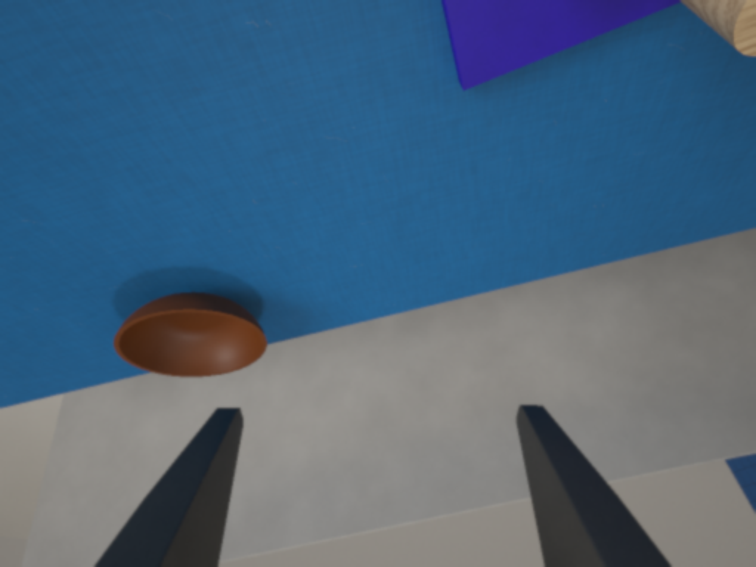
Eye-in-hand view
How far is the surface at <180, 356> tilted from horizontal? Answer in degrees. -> 57
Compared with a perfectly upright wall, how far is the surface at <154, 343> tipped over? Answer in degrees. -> 39
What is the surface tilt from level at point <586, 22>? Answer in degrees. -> 0
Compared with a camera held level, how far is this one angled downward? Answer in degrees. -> 34
